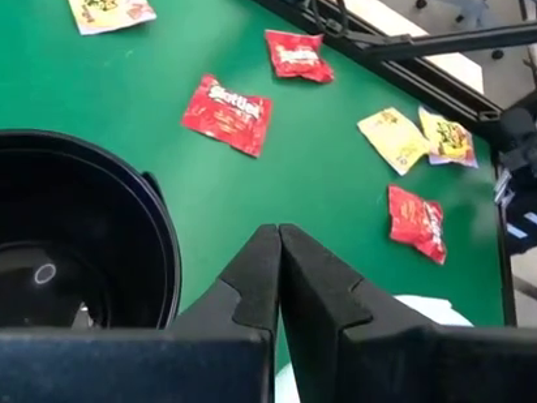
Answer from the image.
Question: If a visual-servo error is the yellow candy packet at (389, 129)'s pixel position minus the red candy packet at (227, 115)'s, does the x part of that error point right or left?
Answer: Right

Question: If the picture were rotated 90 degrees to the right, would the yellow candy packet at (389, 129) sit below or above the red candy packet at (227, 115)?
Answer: Below

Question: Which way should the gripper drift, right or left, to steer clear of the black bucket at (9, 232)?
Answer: Right

